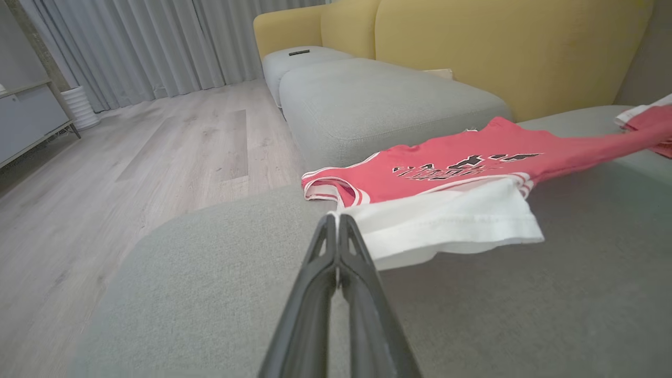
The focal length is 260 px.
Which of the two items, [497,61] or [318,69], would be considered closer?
[497,61]

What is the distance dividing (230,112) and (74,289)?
1.75 m

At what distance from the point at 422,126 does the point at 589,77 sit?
1.539 ft

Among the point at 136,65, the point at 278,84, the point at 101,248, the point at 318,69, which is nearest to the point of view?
the point at 101,248

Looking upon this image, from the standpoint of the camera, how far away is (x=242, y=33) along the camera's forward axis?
9.951 feet

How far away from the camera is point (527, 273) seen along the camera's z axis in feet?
0.74

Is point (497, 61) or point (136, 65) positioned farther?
point (136, 65)

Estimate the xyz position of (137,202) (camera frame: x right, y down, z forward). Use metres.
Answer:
(-0.906, 0.012, 1.147)

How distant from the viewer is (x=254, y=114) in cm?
201.8

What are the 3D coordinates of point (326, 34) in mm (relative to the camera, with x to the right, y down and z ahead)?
(-82, -1495, 2288)

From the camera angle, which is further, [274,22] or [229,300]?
[274,22]

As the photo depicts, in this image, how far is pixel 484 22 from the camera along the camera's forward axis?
0.77 m

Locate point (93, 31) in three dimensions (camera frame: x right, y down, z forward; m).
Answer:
(-2.616, -1.830, 2.596)

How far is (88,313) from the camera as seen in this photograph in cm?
68.6

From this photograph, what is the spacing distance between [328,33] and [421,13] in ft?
4.66

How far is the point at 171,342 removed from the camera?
0.23 meters

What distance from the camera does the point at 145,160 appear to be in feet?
5.08

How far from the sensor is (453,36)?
0.91m

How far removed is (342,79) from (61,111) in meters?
2.53

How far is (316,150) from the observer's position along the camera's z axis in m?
0.74

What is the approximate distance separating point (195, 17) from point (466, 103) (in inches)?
133.13

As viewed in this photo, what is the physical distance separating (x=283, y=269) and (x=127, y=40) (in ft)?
12.58

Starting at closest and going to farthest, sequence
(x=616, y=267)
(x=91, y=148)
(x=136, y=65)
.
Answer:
1. (x=616, y=267)
2. (x=91, y=148)
3. (x=136, y=65)
